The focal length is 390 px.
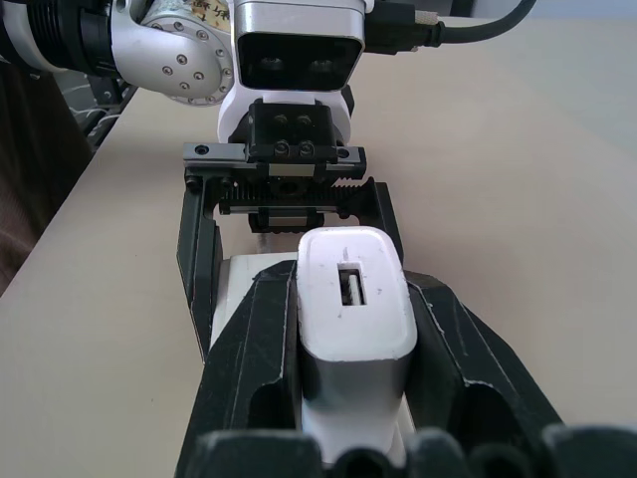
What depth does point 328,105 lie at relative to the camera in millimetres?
180

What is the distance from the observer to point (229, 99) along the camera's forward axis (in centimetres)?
18.8

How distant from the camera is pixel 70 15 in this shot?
0.216 meters

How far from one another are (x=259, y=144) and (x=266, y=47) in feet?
0.122

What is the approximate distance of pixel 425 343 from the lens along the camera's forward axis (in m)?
0.071

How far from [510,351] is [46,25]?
0.277 meters

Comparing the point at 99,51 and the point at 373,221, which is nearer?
the point at 373,221

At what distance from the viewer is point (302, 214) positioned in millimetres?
178

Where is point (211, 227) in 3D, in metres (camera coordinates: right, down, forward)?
(-0.038, -0.004, 0.145)

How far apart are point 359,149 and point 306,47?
0.049 metres

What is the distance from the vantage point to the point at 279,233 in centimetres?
18.9

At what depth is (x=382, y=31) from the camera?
0.468ft

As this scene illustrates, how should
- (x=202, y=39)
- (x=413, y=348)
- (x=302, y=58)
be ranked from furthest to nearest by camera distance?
(x=202, y=39) → (x=302, y=58) → (x=413, y=348)

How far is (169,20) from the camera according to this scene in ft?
0.703

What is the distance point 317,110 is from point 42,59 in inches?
7.28

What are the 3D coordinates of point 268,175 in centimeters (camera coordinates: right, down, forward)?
(-1.9, -2.6, 16.3)

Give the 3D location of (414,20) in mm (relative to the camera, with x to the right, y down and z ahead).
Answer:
(36, -79, 141)

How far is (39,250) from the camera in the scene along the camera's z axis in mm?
220

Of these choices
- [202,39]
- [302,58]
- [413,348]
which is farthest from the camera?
[202,39]

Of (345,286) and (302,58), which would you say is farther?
(302,58)

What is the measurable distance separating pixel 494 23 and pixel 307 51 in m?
0.082

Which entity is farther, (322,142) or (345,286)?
(322,142)

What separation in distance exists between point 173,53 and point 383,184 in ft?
0.485
